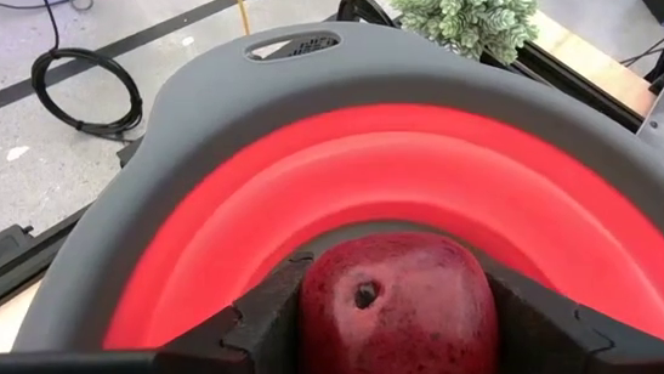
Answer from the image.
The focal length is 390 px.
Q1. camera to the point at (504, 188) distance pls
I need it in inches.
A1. roughly 6.2 inches

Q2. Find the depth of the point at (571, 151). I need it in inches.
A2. roughly 5.5 inches

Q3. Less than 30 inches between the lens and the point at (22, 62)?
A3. no

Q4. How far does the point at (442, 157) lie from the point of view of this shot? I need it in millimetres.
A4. roughly 155 millimetres

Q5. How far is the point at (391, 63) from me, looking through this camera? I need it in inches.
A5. roughly 5.2 inches

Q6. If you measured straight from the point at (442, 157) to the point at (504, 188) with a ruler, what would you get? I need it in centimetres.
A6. roughly 2.9 centimetres

